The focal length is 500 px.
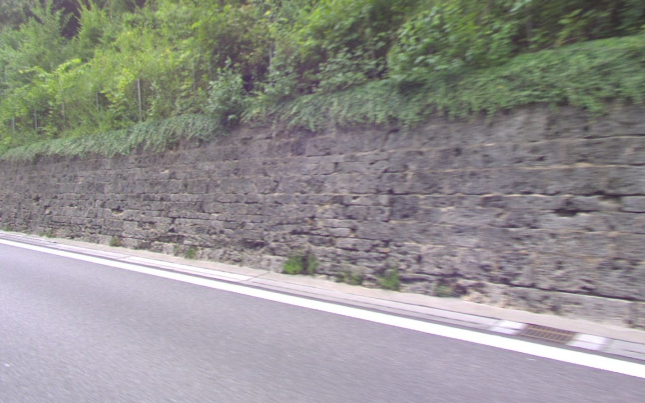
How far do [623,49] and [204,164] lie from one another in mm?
7565

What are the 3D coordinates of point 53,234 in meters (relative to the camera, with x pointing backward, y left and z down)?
(-14.54, 7.83, 0.90)

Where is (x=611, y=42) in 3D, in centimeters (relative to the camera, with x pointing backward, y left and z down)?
(-538, -320, -170)

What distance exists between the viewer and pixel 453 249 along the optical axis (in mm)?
6110

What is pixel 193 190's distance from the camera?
1022 cm

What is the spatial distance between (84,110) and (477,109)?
13.4 metres

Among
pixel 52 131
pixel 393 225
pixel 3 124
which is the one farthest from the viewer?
pixel 3 124

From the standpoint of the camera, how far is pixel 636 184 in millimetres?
4988

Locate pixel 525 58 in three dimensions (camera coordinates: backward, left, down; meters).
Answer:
(-5.99, -2.49, -1.70)

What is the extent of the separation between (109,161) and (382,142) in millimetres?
8821

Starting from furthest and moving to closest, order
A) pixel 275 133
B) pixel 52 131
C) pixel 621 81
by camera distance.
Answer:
pixel 52 131
pixel 275 133
pixel 621 81

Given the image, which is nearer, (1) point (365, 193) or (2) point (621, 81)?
(2) point (621, 81)

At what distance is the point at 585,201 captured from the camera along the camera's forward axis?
208 inches

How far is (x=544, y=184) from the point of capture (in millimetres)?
5585

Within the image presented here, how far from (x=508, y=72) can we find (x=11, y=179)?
1846cm

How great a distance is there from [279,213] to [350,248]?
1.67m

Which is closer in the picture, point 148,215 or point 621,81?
point 621,81

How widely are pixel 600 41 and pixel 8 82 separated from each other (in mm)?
29735

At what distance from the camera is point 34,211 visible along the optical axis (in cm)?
1593

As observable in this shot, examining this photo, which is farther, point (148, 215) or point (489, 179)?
point (148, 215)

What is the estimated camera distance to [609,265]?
5022 millimetres

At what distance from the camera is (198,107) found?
11035mm

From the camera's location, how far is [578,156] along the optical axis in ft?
17.6
